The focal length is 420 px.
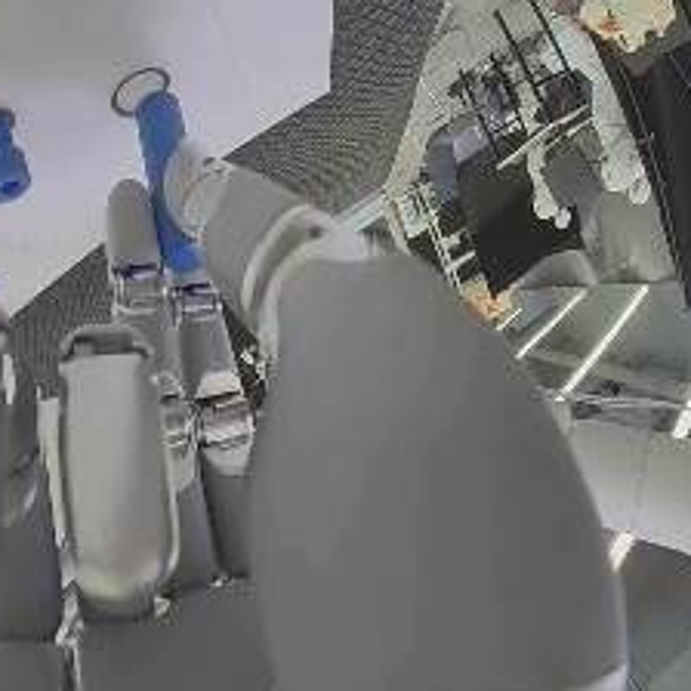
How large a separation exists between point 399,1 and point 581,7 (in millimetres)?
1618

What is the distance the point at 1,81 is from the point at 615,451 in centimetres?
52.6

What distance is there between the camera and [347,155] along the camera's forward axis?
365mm

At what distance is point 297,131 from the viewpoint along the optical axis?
260 millimetres

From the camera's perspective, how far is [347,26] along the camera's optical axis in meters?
0.182

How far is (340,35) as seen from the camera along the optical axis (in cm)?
18.7

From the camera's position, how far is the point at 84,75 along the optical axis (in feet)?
0.331

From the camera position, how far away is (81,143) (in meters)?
0.126

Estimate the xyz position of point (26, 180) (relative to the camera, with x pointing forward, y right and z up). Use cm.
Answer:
(9.2, -9.0, 3.8)

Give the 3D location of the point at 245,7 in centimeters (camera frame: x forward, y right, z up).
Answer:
(12.4, -3.3, 9.5)

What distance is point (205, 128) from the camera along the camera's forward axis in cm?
17.6

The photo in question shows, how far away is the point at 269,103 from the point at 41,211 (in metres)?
0.117

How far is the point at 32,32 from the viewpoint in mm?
75

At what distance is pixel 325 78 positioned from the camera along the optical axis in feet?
0.687

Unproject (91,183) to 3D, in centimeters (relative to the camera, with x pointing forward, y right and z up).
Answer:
(15.1, -10.8, 5.6)
